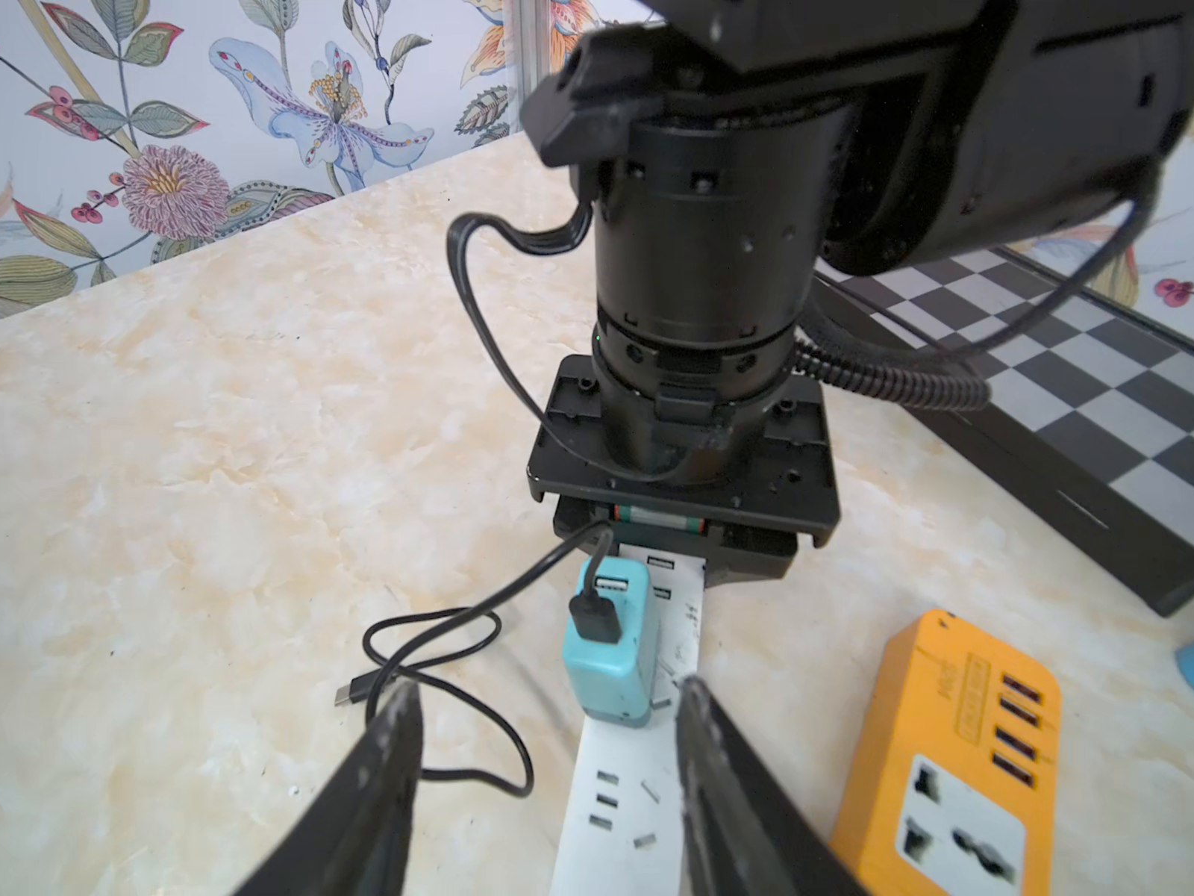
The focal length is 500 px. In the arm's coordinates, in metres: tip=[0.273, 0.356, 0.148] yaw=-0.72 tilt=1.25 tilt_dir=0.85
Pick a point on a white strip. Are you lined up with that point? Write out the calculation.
White strip: at (621, 844)
Spot straight below the gripper: (554, 839)
Gap right in the picture ≈ 0.023 m
Gap up in the picture ≈ -0.005 m
Picture right, in the arm's axes = (cos(yaw), sin(yaw)) = (cos(-0.72), sin(-0.72)) = (0.752, -0.659)
Picture up, in the arm's axes = (-sin(yaw), cos(yaw)) = (0.659, 0.752)
Move = gap right × picture right + gap up × picture up = 0.023 × (0.752, -0.659) + (-0.005) × (0.659, 0.752) = (0.014, -0.019) m
New position = tip + move = (0.273, 0.356) + (0.014, -0.019) = (0.287, 0.337) m
Distance to move = √(0.014² + (-0.019)²) = 0.024 m
Lined up (within 0.02 m)? 0.024 ≥ 0.02, so no
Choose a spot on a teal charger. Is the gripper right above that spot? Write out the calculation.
Teal charger: at (612, 670)
Spot straight below the gripper: (554, 839)
Gap right in the picture ≈ 0.020 m
Gap up in the picture ≈ 0.033 m
Picture right, in the arm's axes = (cos(yaw), sin(yaw)) = (cos(-0.72), sin(-0.72)) = (0.752, -0.659)
Picture up, in the arm's axes = (-sin(yaw), cos(yaw)) = (0.659, 0.752)
Move = gap right × picture right + gap up × picture up = 0.020 × (0.752, -0.659) + 0.033 × (0.659, 0.752) = (0.037, 0.012) m
New position = tip + move = (0.273, 0.356) + (0.037, 0.012) = (0.310, 0.368) m
Distance to move = √(0.037² + 0.012²) = 0.039 m
Lined up (within 0.02 m)? 0.039 ≥ 0.02, so no
